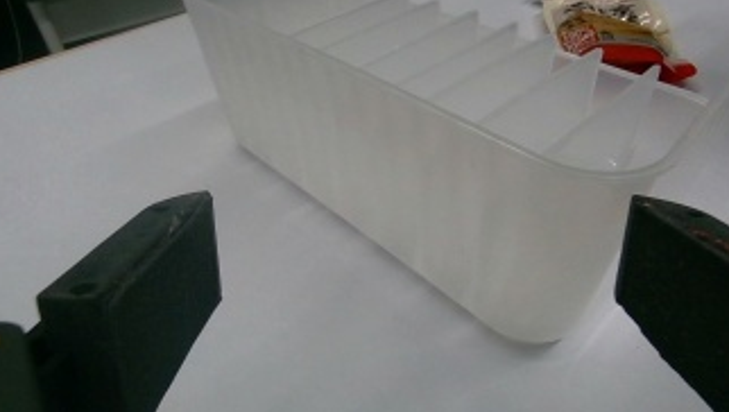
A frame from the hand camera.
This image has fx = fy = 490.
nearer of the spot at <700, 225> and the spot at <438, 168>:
the spot at <700, 225>
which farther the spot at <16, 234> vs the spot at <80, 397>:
the spot at <16, 234>
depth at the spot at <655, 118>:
9.0 in
